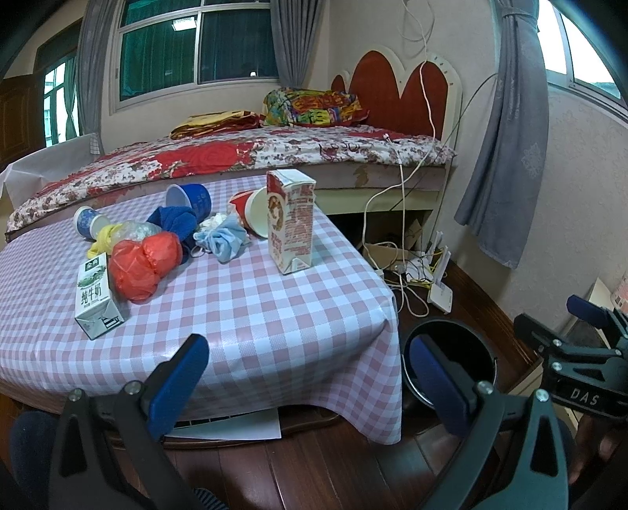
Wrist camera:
The camera is separated from the blue cloth at pixel (177,222) by 0.301 meters.
The distance from the red plastic bag at pixel (143,263) to the pale blue wad at pixel (224,239) is 0.112 meters.
The camera is separated from the pink checked table at pixel (255,314) by 0.233 meters.
The straight-line distance between the surface at (255,79) and the blue cup at pixel (190,198) is 2.140 meters.
The real-world distance between the pink checked table at pixel (255,314) and the surface at (214,127) is approximately 1.241 meters.
Relative to the camera, the pale blue wad at pixel (224,239) sits at a depth of 0.306 meters.
Seen from the camera, the tall red-and-white carton at pixel (291,220) lies at a depth of 0.245 meters.
The camera is separated from the red plastic bag at pixel (143,263) by 0.235 meters.
